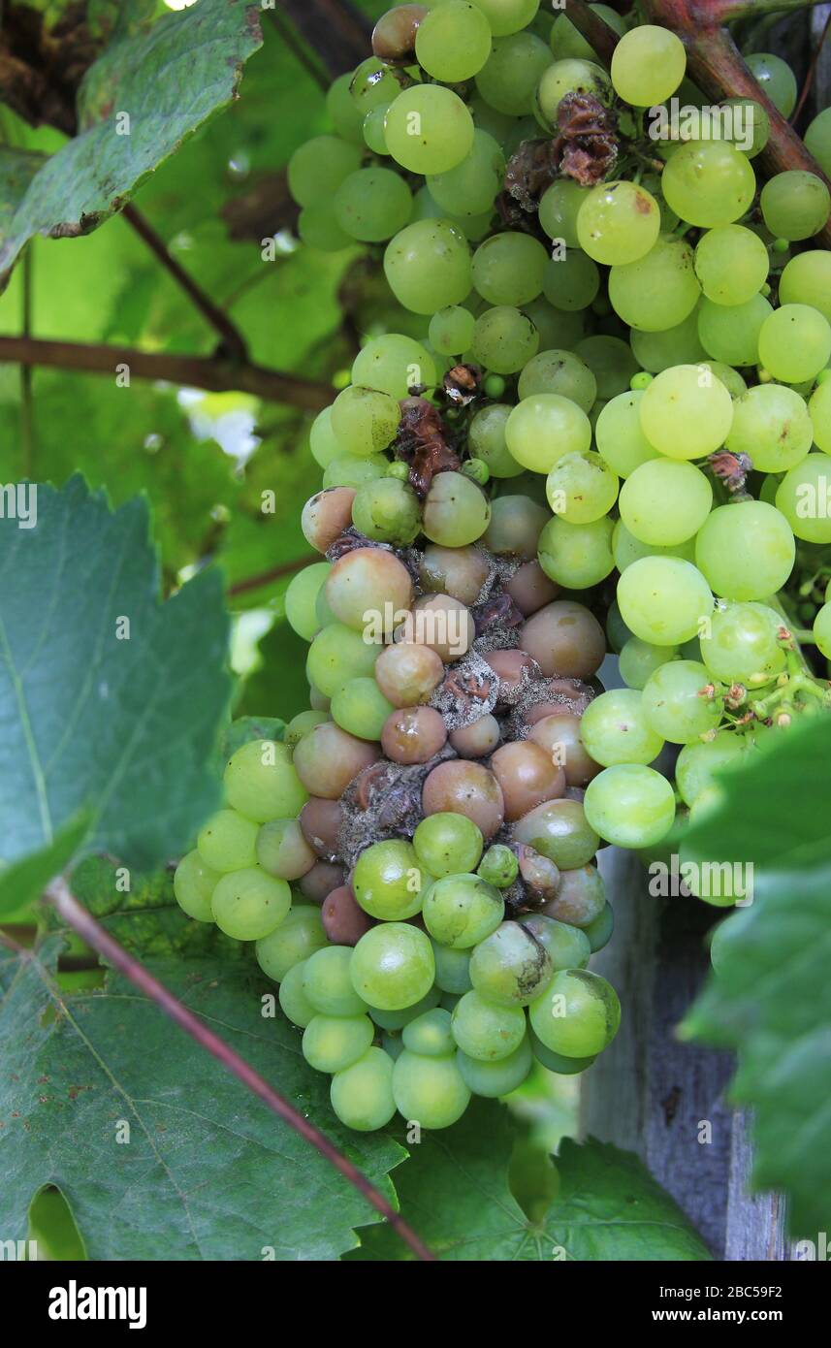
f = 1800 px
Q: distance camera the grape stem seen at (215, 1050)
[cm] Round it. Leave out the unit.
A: 30
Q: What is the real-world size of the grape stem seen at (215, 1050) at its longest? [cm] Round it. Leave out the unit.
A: 9
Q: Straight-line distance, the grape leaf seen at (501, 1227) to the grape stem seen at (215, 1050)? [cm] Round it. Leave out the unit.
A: 9
